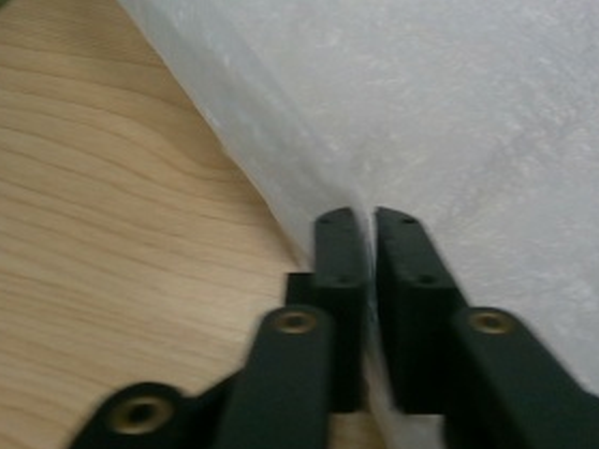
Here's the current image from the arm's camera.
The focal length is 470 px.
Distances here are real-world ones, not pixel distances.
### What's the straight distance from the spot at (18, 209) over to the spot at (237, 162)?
Approximately 6.7cm

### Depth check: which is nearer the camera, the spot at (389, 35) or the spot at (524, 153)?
The spot at (524, 153)

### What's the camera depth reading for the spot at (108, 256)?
Approximately 12.9cm

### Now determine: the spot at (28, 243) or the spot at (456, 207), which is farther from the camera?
The spot at (28, 243)

